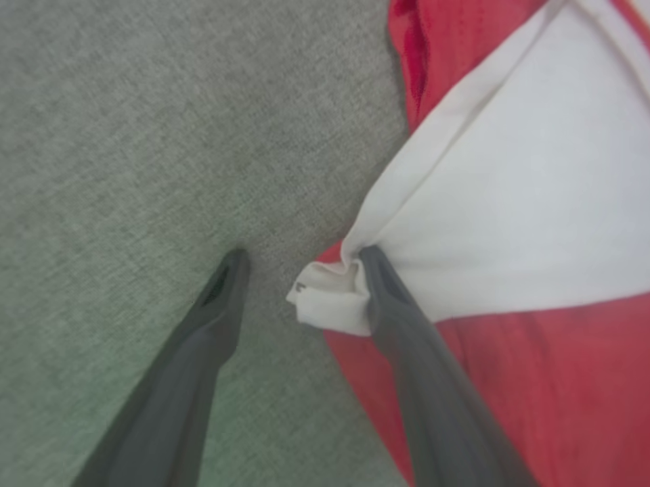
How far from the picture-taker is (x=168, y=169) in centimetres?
8.3

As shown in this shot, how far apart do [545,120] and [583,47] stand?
0.078 ft

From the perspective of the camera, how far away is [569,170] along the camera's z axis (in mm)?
102

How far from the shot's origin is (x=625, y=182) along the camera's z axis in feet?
0.339

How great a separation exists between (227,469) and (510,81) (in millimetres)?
139

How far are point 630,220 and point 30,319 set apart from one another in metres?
0.180

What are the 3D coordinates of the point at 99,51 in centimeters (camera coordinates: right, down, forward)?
(-5.6, -4.8, 7.8)

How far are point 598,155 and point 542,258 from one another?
37 mm

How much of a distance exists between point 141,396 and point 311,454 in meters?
0.058

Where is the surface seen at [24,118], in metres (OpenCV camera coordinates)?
(-0.076, -0.031, 0.078)

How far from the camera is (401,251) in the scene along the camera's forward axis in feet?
0.322

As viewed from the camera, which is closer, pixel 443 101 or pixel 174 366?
pixel 174 366

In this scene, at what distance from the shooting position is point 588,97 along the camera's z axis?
0.321ft

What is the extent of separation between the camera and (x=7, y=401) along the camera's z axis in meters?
0.085

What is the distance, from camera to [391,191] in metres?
0.093

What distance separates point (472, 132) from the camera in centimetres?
9.5

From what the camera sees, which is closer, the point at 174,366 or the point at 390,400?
the point at 174,366

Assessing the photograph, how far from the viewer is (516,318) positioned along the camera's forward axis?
0.106 m

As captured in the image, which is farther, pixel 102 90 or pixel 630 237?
pixel 630 237

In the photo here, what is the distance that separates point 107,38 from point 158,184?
0.039m

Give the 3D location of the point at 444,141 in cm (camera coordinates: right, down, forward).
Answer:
(3.4, -3.0, 9.5)
